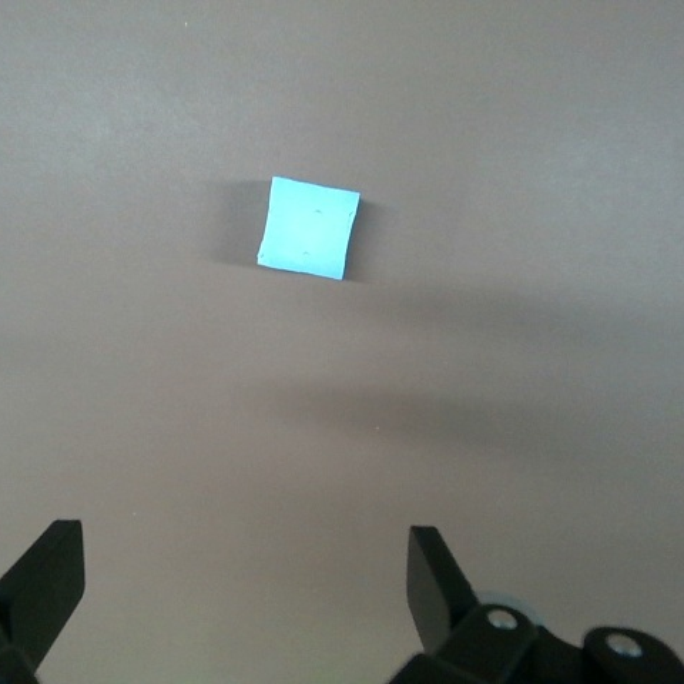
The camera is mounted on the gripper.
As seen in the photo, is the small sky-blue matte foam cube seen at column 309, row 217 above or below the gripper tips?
above
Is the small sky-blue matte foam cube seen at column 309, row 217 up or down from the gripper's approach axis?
up
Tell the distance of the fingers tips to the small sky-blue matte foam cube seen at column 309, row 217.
0.26 m
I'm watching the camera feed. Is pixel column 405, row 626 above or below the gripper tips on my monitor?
below
